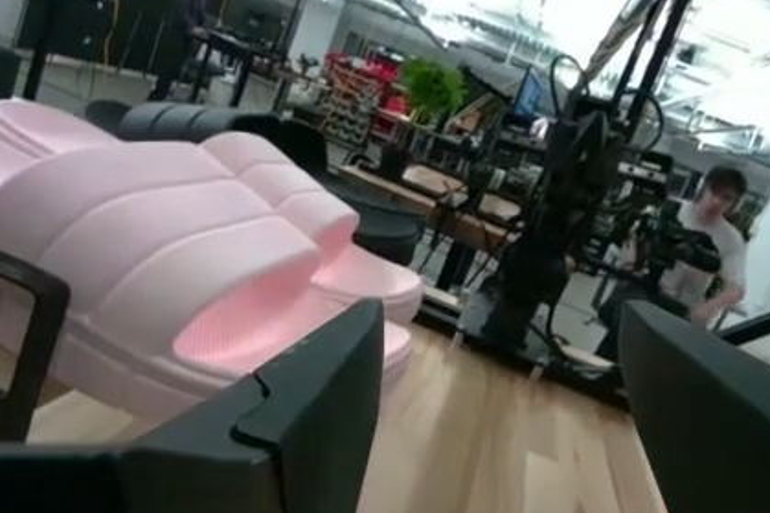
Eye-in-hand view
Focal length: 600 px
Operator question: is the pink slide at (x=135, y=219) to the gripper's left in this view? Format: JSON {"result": true}
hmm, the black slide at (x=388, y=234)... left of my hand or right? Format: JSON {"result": "left"}
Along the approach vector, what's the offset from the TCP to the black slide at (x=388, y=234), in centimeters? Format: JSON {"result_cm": 26.3}
